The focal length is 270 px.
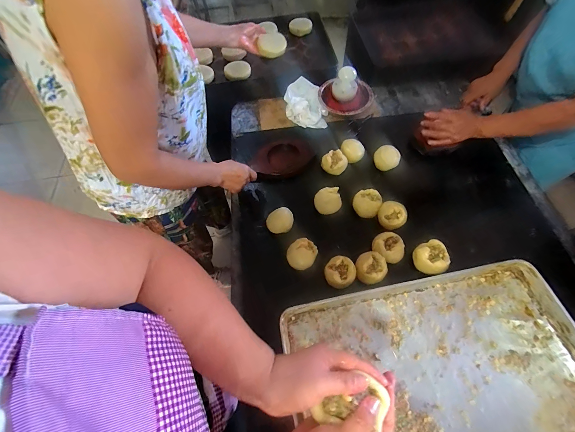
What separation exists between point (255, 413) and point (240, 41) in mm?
1031

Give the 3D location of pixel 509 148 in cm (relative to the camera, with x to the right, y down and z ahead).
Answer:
(73.7, -22.5, 89.0)

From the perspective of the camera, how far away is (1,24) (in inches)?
15.01

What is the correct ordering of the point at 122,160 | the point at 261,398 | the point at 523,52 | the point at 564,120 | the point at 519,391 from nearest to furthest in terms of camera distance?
the point at 261,398 < the point at 122,160 < the point at 519,391 < the point at 564,120 < the point at 523,52

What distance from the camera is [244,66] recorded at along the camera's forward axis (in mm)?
1005

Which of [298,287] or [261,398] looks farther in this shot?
[298,287]

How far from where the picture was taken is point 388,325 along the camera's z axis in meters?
0.619

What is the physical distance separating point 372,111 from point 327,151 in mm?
279

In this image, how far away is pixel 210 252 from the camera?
3.470 feet

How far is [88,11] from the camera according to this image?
341 mm

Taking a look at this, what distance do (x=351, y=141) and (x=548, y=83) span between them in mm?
559

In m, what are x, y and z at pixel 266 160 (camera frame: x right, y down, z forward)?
(-0.068, -0.180, 0.870)

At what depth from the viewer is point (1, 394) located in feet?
0.468

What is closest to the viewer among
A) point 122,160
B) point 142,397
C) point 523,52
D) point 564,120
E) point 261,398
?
point 142,397

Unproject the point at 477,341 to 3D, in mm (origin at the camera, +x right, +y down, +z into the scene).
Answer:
(425, 279, 598)

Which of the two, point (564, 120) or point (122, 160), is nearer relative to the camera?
point (122, 160)

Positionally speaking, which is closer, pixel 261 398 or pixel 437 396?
pixel 261 398

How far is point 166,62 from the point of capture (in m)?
0.435

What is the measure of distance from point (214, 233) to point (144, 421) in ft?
4.495

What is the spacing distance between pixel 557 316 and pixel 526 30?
0.830 m

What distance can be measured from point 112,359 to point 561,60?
3.663 feet

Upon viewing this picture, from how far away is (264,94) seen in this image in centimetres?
101.6

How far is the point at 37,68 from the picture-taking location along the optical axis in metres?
0.408
